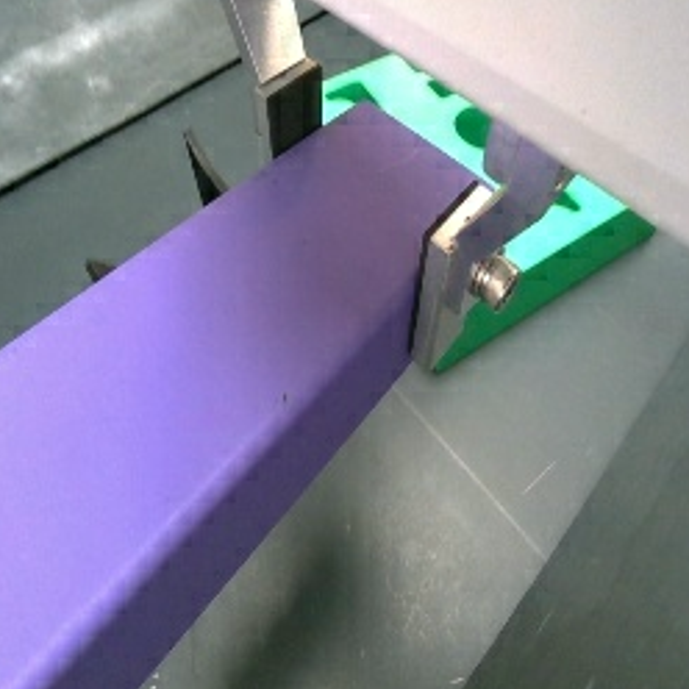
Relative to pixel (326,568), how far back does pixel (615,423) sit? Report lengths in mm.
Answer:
That's about 38 mm.
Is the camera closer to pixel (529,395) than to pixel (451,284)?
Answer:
No.
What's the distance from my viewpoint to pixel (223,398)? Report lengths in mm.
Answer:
That's 106 mm.
